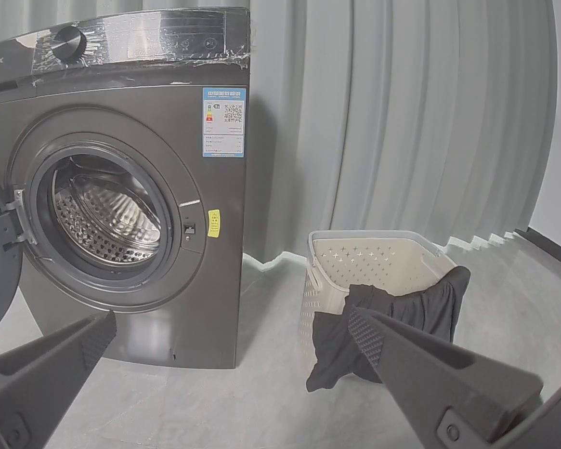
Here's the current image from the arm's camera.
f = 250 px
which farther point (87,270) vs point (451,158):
point (451,158)
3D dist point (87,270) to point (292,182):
81.7 cm
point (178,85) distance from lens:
31.7 cm
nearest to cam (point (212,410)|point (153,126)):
point (153,126)
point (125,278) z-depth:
47.1 cm
